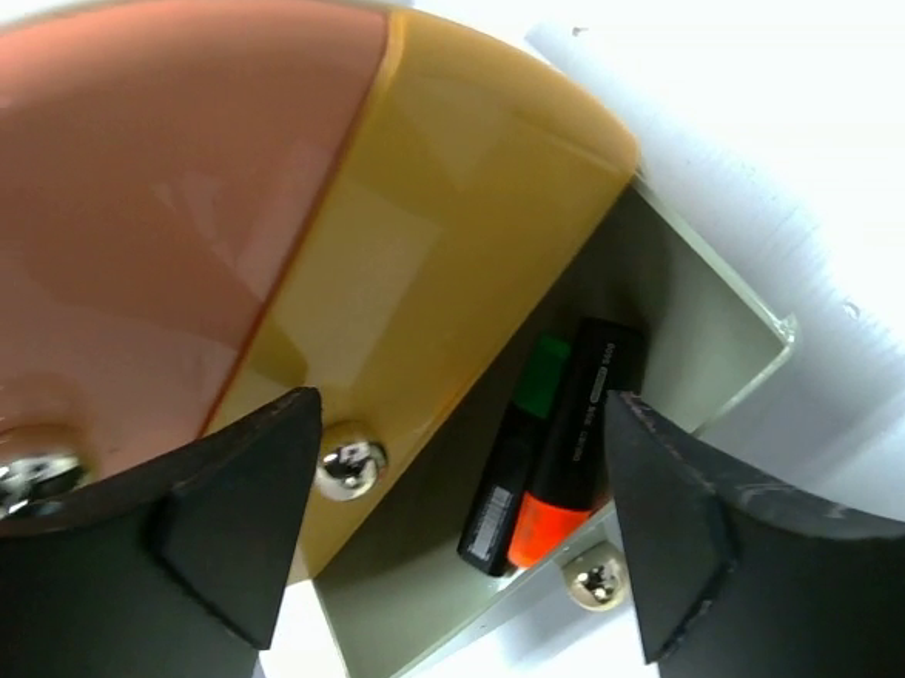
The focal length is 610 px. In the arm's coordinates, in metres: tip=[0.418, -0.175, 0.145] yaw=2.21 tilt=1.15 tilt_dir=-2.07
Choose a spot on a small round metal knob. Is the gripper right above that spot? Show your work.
Small round metal knob: at (350, 456)
Going straight down, the gripper lands at: (689, 398)
Error right in the picture ~ -0.034 m
Error up in the picture ~ -0.014 m
Picture right, in the arm's axes = (cos(yaw), sin(yaw)) = (cos(2.21), sin(2.21)) = (-0.597, 0.803)
Picture up, in the arm's axes = (-sin(yaw), cos(yaw)) = (-0.803, -0.597)
Move = error right * picture right + error up * picture up = -0.034 * (-0.597, 0.803) + (-0.014) * (-0.803, -0.597) = (0.032, -0.019) m
New position = tip + move = (0.418, -0.175) + (0.032, -0.019) = (0.450, -0.194) m
Distance to move = sqrt(0.032**2 + (-0.019)**2) = 0.037 m
Lined up (within 0.02 m)? 0.037 >= 0.02, so no
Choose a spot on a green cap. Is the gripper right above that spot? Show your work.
Green cap: at (535, 387)
Going straight down, the gripper lands at: (689, 398)
Error right in the picture ~ -0.041 m
Error up in the picture ~ 0.005 m
Picture right, in the arm's axes = (cos(yaw), sin(yaw)) = (cos(2.21), sin(2.21)) = (-0.597, 0.803)
Picture up, in the arm's axes = (-sin(yaw), cos(yaw)) = (-0.803, -0.597)
Move = error right * picture right + error up * picture up = -0.041 * (-0.597, 0.803) + 0.005 * (-0.803, -0.597) = (0.020, -0.036) m
New position = tip + move = (0.418, -0.175) + (0.020, -0.036) = (0.438, -0.211) m
Distance to move = sqrt(0.020**2 + (-0.036)**2) = 0.041 m
Lined up (within 0.02 m)? 0.041 >= 0.02, so no
